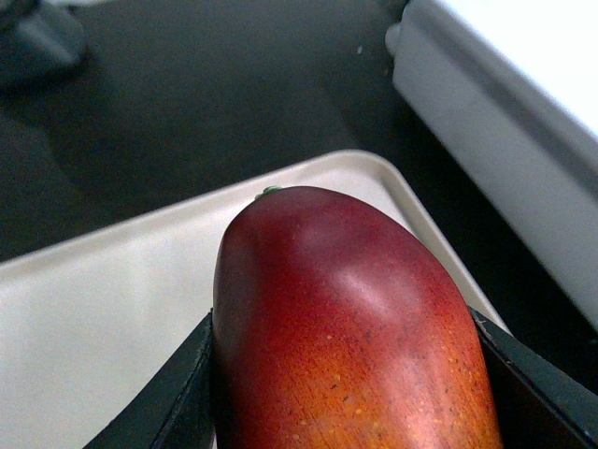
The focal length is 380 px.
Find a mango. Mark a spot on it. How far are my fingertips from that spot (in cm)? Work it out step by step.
Where the fingertips would meet: at (339, 317), depth: about 10.0 cm
Mango: at (345, 319), depth: about 6.9 cm
Forward = object depth - fingertip depth = 6.9 - 10.0 = -3.1 cm
Right of the fingertips: about -0.2 cm
Down from the fingertips: about -0.7 cm
Distance = sqrt(forward^2 + right^2 + down^2) = sqrt((-3.1)^2 + (-0.2)^2 + (-0.7)^2) = 3.2 cm
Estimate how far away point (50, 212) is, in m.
0.25
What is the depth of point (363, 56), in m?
0.32
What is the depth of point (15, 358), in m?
0.20
